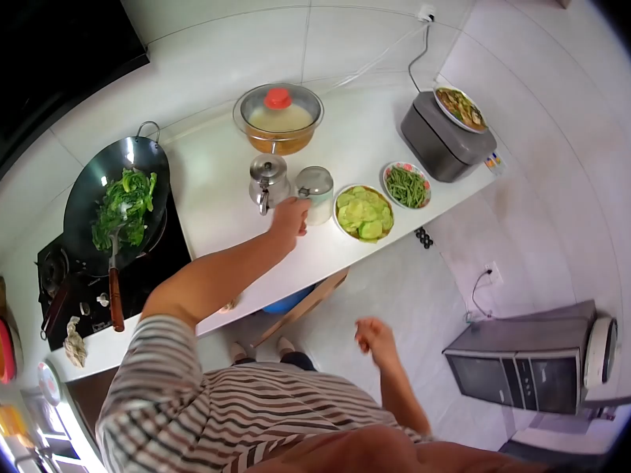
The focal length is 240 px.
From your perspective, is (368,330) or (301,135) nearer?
(368,330)

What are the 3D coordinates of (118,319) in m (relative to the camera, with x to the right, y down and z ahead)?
(-0.351, 0.150, 0.306)

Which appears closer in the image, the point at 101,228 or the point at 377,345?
the point at 377,345

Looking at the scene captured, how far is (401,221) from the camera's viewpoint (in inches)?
26.31

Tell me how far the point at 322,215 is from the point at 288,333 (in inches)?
41.37

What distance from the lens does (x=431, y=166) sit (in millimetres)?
767

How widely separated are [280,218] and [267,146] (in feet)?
1.132

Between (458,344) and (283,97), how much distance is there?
1.734m

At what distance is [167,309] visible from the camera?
26.7 centimetres

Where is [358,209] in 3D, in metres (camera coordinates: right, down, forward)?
(0.111, -0.069, 0.624)

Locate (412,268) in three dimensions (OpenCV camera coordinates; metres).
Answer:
(0.658, 0.216, 1.546)

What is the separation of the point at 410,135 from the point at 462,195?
29.2 centimetres

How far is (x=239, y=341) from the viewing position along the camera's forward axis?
1.251 m

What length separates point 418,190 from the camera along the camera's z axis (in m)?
0.715

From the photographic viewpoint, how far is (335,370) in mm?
1265

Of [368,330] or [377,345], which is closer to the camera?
[377,345]

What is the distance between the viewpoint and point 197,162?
2.155 ft

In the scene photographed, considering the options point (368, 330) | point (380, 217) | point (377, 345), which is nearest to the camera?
point (377, 345)

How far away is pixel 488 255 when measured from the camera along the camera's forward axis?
3.935ft

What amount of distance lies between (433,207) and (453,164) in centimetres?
16.3

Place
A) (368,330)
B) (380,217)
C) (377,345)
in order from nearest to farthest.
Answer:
(377,345) < (368,330) < (380,217)

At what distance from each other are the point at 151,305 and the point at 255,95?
69.4cm

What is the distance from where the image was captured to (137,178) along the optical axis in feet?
1.712
